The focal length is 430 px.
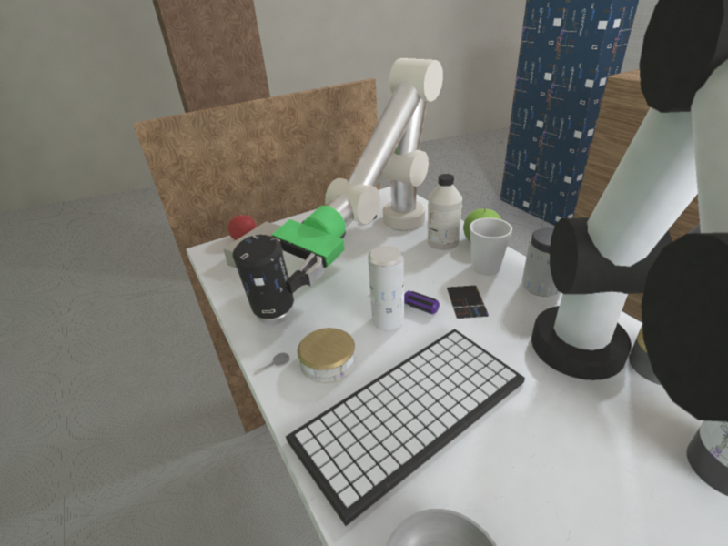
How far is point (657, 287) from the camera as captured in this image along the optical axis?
0.842 feet

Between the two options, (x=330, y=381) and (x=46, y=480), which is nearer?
(x=330, y=381)

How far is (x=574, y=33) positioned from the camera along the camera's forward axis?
2041 mm

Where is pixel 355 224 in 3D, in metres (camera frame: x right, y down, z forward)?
(-0.020, -0.113, 0.996)

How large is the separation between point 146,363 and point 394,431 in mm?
1606

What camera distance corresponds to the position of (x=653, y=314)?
0.261 meters

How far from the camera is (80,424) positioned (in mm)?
1574

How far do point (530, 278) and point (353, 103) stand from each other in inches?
26.30

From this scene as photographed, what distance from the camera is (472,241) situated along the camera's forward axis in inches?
30.64

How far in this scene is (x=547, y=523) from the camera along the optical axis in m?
0.444

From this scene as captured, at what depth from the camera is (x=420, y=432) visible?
0.521 meters

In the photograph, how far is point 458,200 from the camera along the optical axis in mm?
831

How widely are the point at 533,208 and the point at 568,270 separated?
2.262 metres

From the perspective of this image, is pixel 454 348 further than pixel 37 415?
No

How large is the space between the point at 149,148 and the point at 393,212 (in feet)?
1.789

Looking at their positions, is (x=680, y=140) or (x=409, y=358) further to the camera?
(x=409, y=358)

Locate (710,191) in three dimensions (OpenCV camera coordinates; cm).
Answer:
(21.1, -5.0, 26.1)
